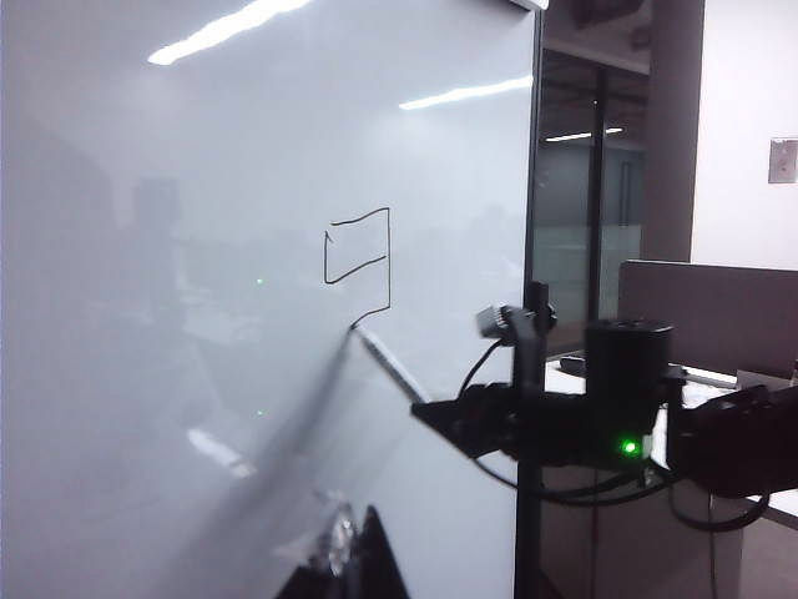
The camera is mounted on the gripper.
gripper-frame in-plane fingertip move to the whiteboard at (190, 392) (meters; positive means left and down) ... (0.18, 0.22)
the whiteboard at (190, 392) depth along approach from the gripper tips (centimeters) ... 31
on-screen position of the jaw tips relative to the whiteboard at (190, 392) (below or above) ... below
